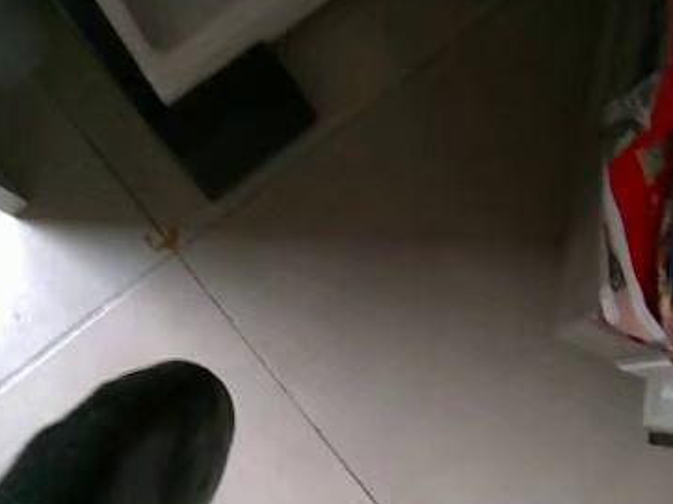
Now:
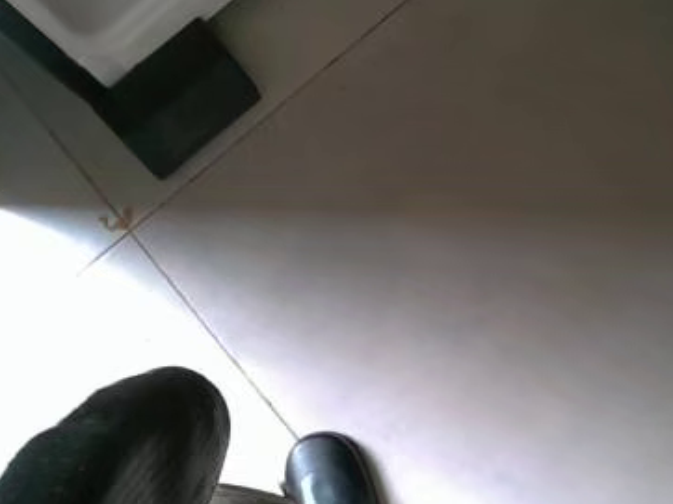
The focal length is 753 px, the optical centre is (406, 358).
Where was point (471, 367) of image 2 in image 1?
[521, 395]
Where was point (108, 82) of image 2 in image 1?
[168, 100]
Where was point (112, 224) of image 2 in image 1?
[157, 243]
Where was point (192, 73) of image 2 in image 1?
[251, 95]
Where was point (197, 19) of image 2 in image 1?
[261, 42]
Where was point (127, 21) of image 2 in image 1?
[200, 38]
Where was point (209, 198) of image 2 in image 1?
[259, 220]
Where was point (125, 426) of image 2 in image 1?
on the gripper
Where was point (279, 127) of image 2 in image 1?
[333, 153]
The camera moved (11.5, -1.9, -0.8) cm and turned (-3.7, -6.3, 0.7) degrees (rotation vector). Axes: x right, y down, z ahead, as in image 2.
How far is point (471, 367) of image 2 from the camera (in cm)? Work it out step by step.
Same point in image 1: (521, 395)
Lens distortion: small
With the camera's turn undone = (521, 395) rotated by (3.7, 6.3, -0.7) degrees = (608, 345)
Parallax in x = 608 − 471 = 137 px
Pixels from centre = 608 − 406 = 202 px
Depth = (focal length × move right − pixels from centre × move ahead) ÷ parallax = (753 × 11.5 − 202 × (-0.8)) ÷ 137 = (8659.5 − (-161.6)) ÷ 137 = 8821.1 ÷ 137 = 64.4 cm
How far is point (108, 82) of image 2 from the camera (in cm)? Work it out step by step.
Same point in image 1: (168, 100)
Lens distortion: small
With the camera's turn undone = (168, 100) rotated by (3.7, 6.3, -0.7) degrees = (248, 55)
Parallax in x = 248 − 108 = 140 px
Pixels from centre = 248 − 406 = -158 px
Depth = (focal length × move right − pixels from centre × move ahead) ÷ parallax = (753 × 11.5 − (-158) × (-0.8)) ÷ 140 = (8659.5 − 126.4) ÷ 140 = 8533.1 ÷ 140 = 61.0 cm
